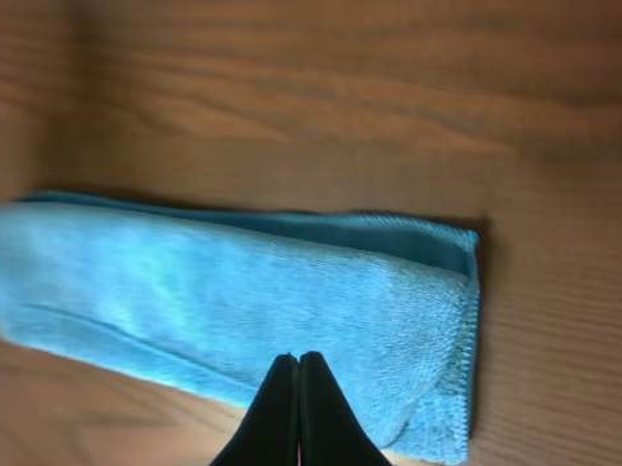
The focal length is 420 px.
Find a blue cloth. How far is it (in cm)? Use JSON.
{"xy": [169, 295], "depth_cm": 24.7}
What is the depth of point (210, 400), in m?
0.25
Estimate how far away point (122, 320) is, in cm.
26.1
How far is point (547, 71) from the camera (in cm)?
17.2
